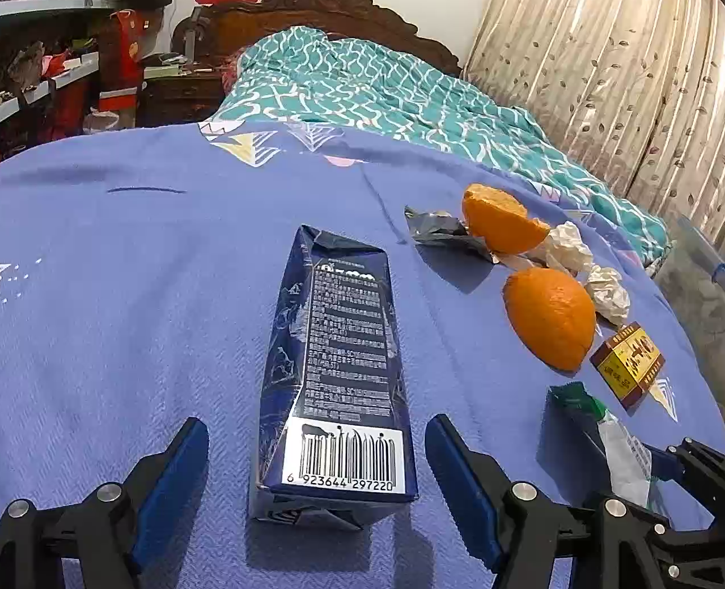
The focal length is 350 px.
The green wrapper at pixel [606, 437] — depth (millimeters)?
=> 133
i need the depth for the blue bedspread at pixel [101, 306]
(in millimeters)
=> 146
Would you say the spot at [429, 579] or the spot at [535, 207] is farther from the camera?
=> spot at [535, 207]
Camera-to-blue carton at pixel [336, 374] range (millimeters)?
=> 102
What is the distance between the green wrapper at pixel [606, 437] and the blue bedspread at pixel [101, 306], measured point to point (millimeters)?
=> 270
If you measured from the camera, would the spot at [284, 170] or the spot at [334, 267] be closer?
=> spot at [334, 267]
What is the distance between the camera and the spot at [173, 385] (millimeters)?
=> 129
